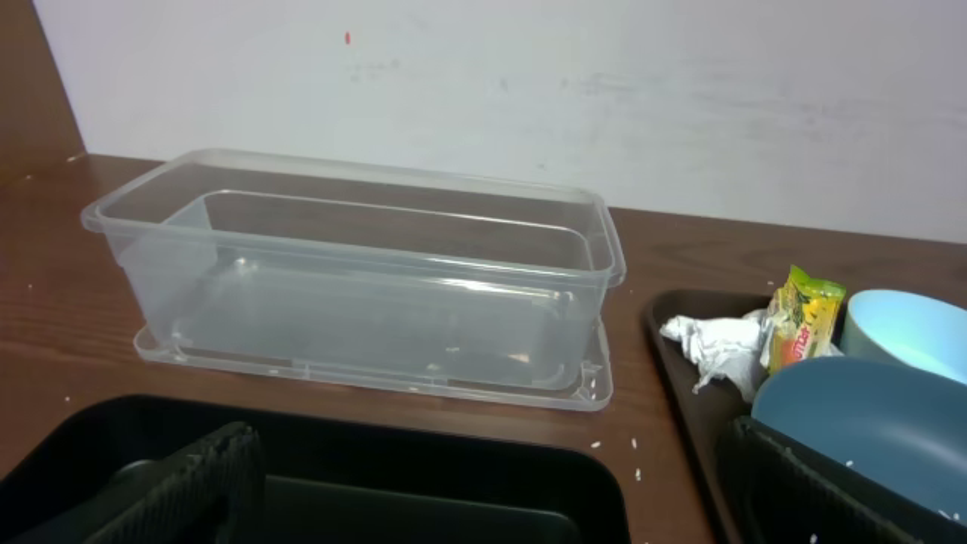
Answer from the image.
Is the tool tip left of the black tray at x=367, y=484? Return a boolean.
false

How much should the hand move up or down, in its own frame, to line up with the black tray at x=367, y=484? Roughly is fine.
You'd move 14 cm down.

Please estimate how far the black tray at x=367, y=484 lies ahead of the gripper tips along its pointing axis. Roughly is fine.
Around 11 cm to go.

